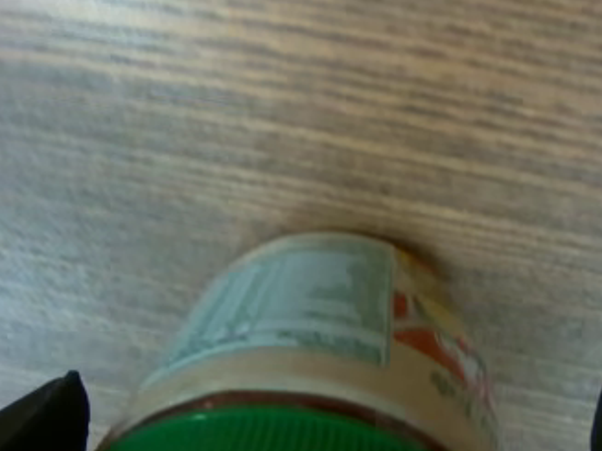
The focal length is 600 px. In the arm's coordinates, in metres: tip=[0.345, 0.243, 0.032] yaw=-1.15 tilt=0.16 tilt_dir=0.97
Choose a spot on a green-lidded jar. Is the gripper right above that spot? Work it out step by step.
Green-lidded jar: at (312, 413)
Going straight down, the gripper lands at: (356, 291)
Error right in the image ~ -0.001 m
Error up in the image ~ 0.014 m, ignoring height (the point only appears below the landing spot because of the viewpoint)
Image right, in the arm's axes = (cos(yaw), sin(yaw)) = (cos(-1.15), sin(-1.15)) = (0.408, -0.913)
Image up, in the arm's axes = (-sin(yaw), cos(yaw)) = (0.913, 0.408)
Move = error right * image right + error up * image up = -0.001 * (0.408, -0.913) + 0.014 * (0.913, 0.408) = (0.012, 0.007) m
New position = tip + move = (0.345, 0.243) + (0.012, 0.007) = (0.357, 0.250) m
Length of the move = sqrt(0.012**2 + 0.007**2) = 0.014 m
Lined up (within 0.02 m)? 0.014 < 0.02, so yes
